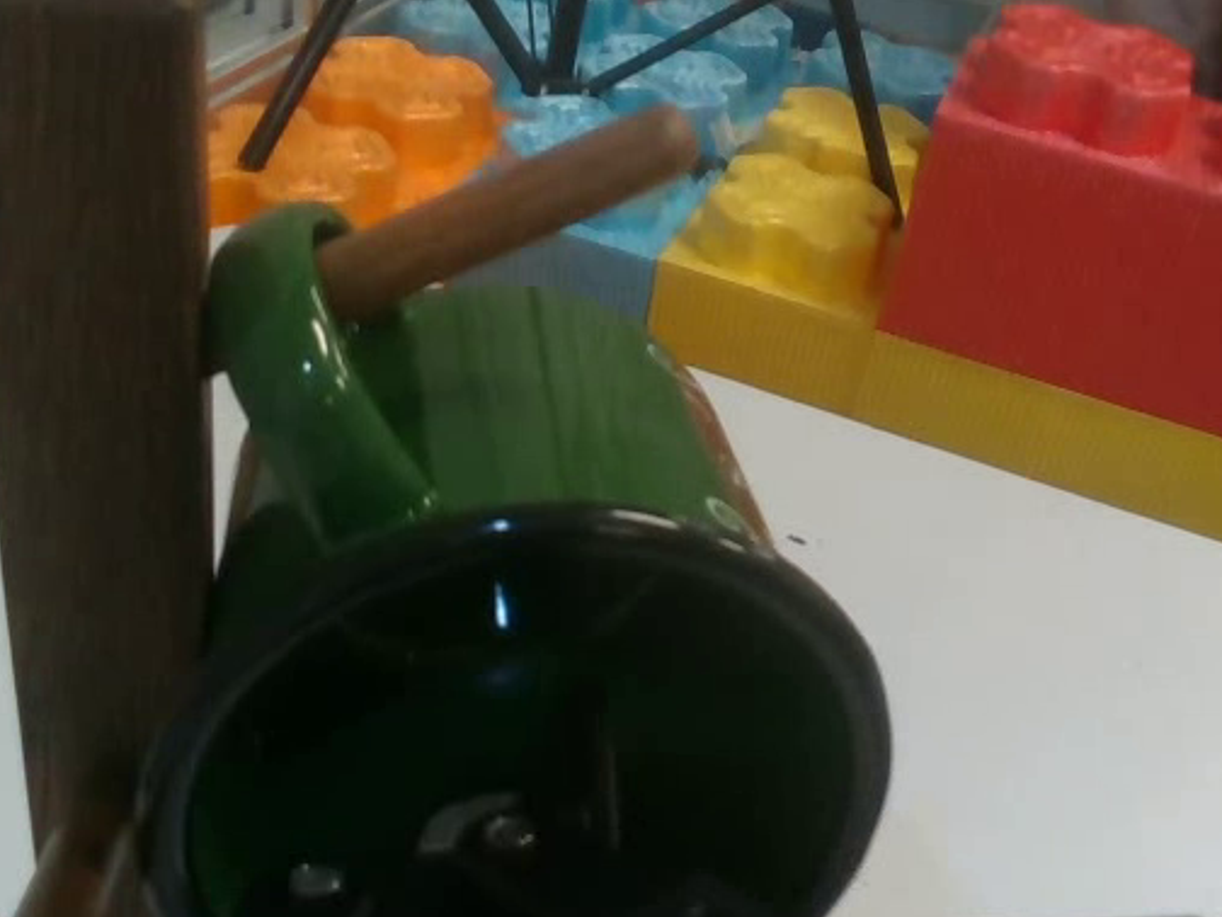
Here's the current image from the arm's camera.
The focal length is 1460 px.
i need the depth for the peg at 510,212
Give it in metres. 0.172 metres
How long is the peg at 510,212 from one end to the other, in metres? 0.049 metres
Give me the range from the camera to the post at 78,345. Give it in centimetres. 16.5 centimetres
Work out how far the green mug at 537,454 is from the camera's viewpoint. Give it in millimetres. 183 millimetres
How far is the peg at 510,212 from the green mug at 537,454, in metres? 0.031 metres
